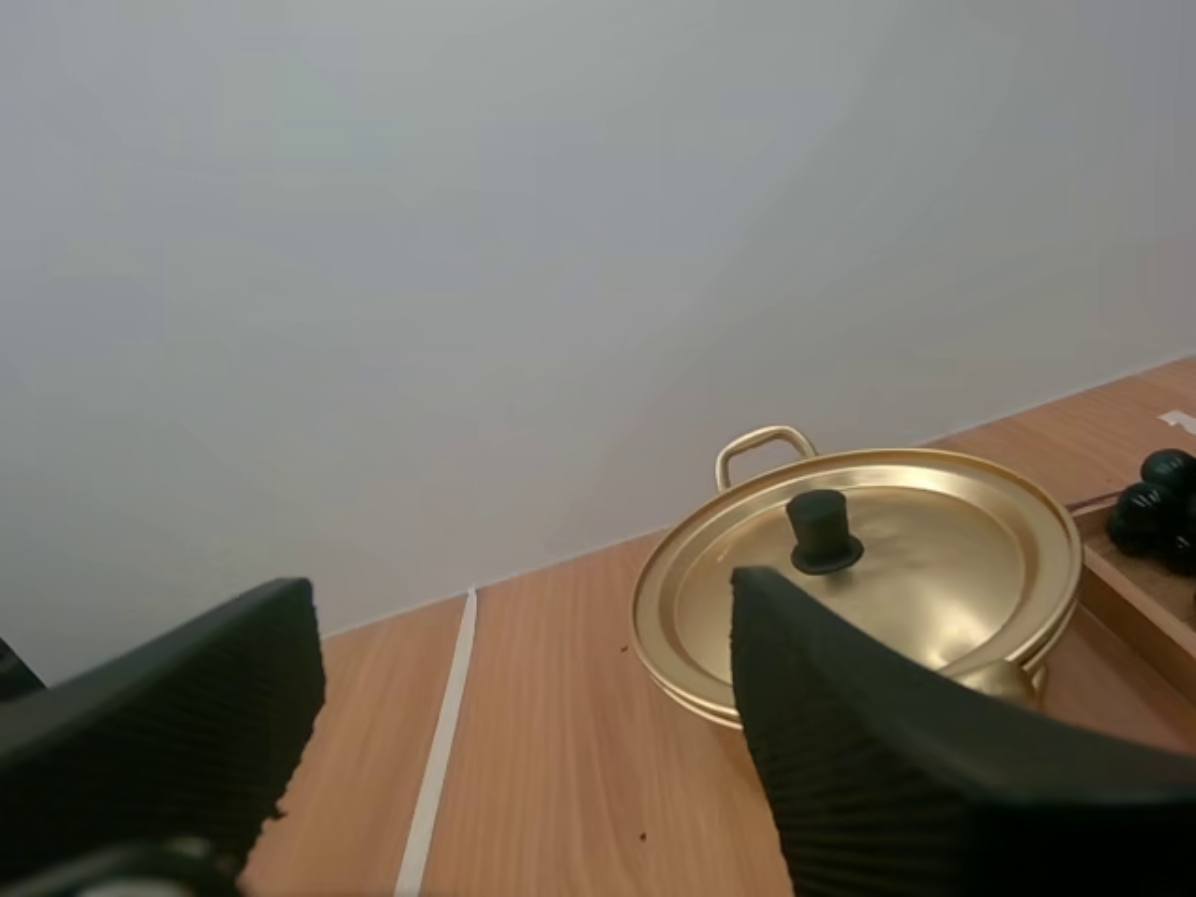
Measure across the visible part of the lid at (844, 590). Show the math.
True span ≈ 16.3 cm
Edges: (647, 561), (1068, 623)
Apparent span = sqrt((1068 - 647)^2 + (623 - 561)^2) = 426 px
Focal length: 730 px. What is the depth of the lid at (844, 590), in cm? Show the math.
Distance from the camera = focal length * true span / apparent span = 730 * 16.3 / 426 = 27.9 cm
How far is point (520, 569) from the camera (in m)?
0.517
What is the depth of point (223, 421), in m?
0.461
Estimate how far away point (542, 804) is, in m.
0.322
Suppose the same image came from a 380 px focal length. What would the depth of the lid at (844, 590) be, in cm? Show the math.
Distance from the camera = focal length * true span / apparent span = 380 * 16.3 / 426 = 14.5 cm
